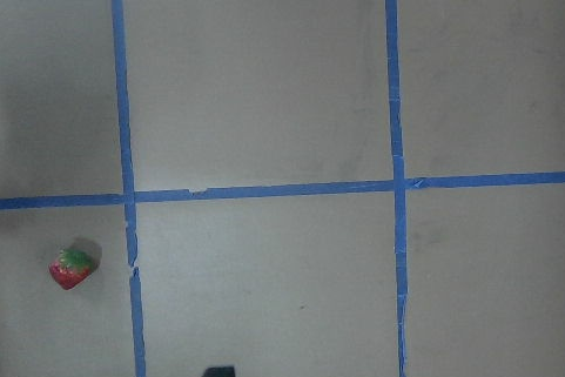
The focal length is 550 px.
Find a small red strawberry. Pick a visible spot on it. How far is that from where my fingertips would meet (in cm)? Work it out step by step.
Where the fingertips would meet: pixel (398, 376), depth ~ 16.0 cm
Small red strawberry: pixel (72, 267), depth ~ 46.7 cm
Forward = object depth - fingertip depth = 46.7 - 16.0 = 30.7 cm
Right of the fingertips ~ -25.7 cm
Down from the fingertips ~ 1.7 cm
Straight-line distance = sqrt(forward**2 + right**2 + down**2) = sqrt(30.7**2 + (-25.7)**2 + 1.7**2) = 40.1 cm
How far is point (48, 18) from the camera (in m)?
0.478
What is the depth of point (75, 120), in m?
0.484
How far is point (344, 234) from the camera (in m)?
0.495
